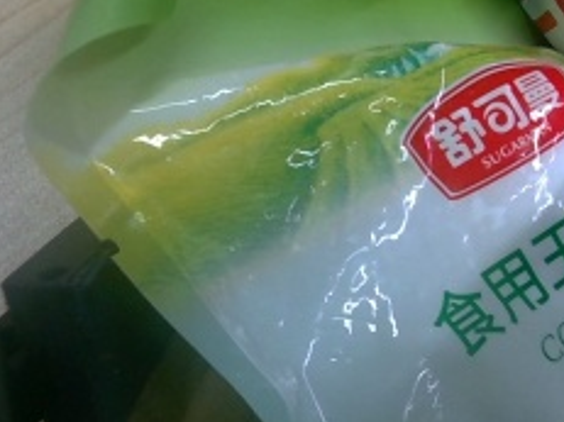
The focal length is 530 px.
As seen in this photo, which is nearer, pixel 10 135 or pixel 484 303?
pixel 484 303

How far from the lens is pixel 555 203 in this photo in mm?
84

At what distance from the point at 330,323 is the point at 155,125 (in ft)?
0.16

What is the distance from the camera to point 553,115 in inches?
3.47

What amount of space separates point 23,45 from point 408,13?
0.08 meters

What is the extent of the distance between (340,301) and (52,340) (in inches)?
1.51

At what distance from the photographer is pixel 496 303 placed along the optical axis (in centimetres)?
8.0

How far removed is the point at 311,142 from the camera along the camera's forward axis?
0.09m

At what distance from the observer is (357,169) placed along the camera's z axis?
0.09 m

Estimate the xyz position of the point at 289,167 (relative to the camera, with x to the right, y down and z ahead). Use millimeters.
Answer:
(2, -7, 89)

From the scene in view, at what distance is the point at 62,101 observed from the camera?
0.332 ft

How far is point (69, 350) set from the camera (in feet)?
0.22

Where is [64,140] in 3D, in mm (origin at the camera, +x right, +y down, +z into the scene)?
(-37, -12, 99)

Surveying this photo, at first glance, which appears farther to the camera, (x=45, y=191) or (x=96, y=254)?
(x=45, y=191)

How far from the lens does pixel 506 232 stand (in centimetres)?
8.3

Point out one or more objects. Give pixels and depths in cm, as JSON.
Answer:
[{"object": "corn starch bag", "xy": [391, 289], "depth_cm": 8.1}, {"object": "green corn-starch bag", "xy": [367, 240], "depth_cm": 8.3}]
